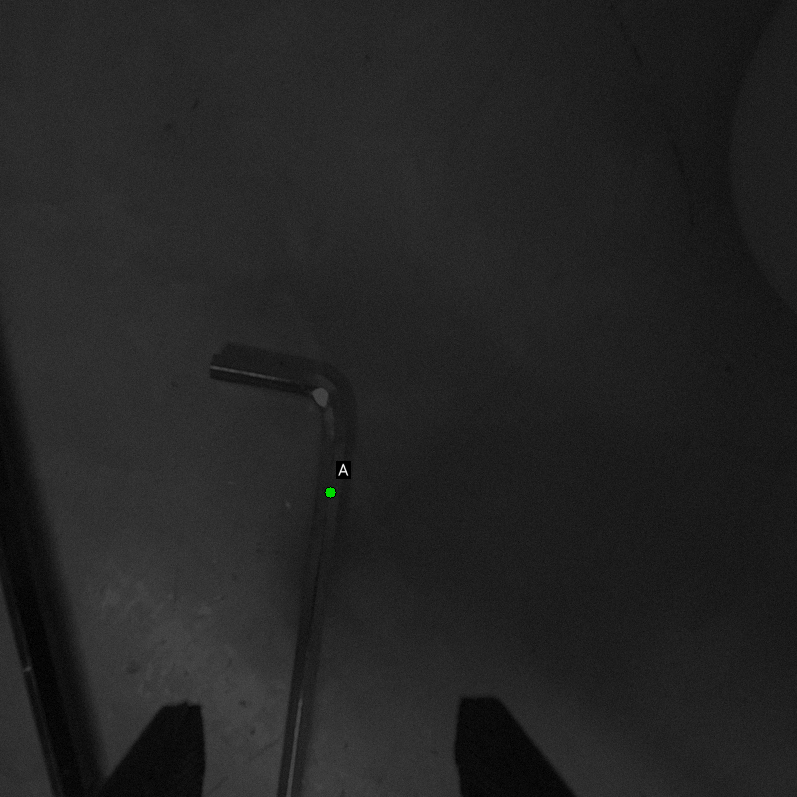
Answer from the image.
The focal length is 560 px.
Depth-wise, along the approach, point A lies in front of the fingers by 4.4 centimeters.
